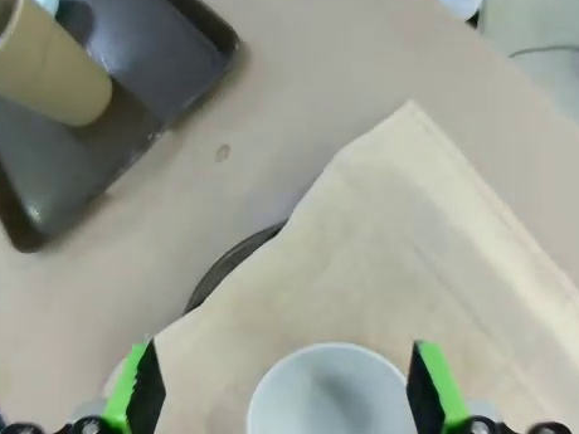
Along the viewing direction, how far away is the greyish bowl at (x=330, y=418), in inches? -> 12.2 inches
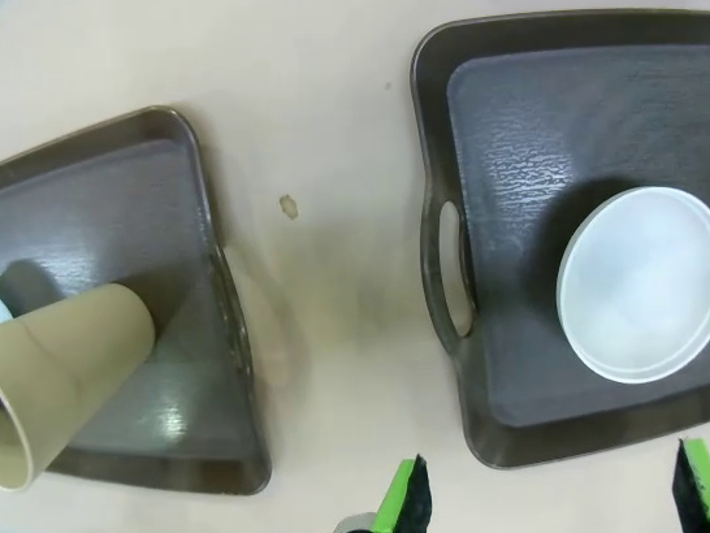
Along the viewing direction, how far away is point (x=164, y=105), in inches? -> 9.7 inches
